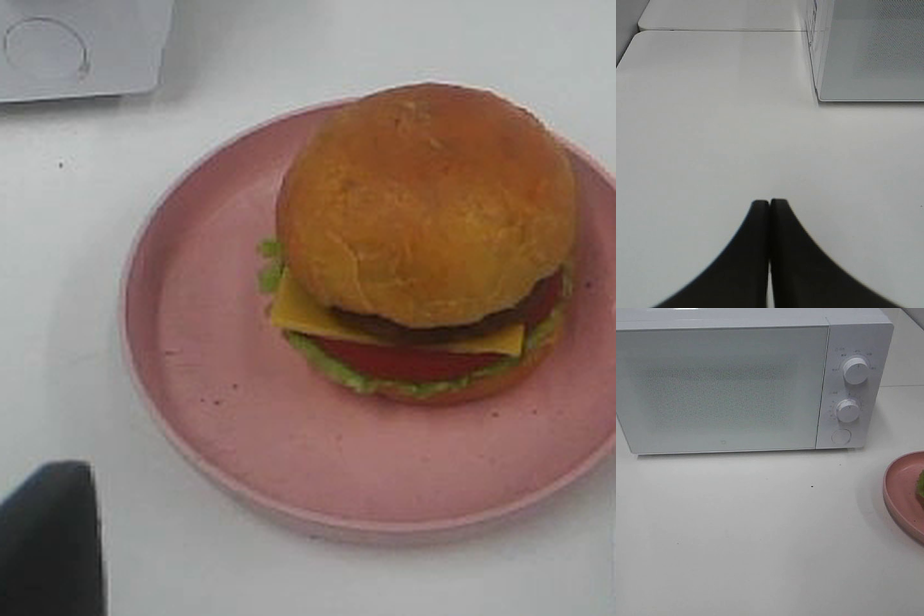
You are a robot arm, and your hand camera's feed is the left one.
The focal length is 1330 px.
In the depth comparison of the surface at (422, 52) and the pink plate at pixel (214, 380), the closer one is the pink plate at pixel (214, 380).
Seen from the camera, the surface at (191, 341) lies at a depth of 0.437 metres.
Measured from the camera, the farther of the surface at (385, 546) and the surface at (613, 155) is the surface at (613, 155).
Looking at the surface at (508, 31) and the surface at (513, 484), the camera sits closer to the surface at (513, 484).
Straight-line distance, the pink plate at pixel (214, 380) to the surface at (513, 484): 0.101 metres.
